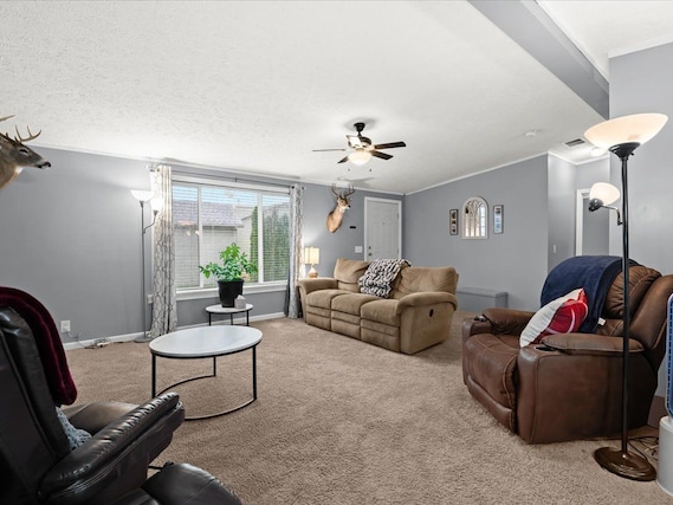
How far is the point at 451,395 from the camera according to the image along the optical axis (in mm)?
2621

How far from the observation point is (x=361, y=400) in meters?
2.59

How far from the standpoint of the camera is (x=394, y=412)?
2386mm

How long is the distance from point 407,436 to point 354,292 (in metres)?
3.11

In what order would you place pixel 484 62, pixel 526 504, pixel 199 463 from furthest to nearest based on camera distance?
pixel 484 62, pixel 199 463, pixel 526 504

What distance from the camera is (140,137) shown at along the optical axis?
388 cm

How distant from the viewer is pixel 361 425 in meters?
2.23

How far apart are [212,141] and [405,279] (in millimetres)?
2880

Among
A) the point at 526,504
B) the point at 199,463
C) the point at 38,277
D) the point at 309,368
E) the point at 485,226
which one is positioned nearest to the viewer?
the point at 526,504

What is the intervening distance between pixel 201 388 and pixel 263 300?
2.69 meters

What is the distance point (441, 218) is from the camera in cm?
682

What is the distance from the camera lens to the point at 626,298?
1.72m

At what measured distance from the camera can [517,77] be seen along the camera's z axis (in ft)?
9.60

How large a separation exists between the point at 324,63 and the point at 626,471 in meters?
3.08

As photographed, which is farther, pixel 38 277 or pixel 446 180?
pixel 446 180

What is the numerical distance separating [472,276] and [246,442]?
5275mm

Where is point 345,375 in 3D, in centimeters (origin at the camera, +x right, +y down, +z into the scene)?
(9, 110, 311)

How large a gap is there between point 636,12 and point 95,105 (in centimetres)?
420

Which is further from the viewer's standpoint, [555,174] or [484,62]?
[555,174]

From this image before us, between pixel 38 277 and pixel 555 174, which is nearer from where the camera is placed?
pixel 38 277

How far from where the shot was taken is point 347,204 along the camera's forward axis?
613 cm

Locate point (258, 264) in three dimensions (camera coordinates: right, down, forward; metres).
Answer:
(-1.23, 0.19, 5.62)

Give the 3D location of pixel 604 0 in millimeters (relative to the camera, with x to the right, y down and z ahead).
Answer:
(1697, -1589, 2113)
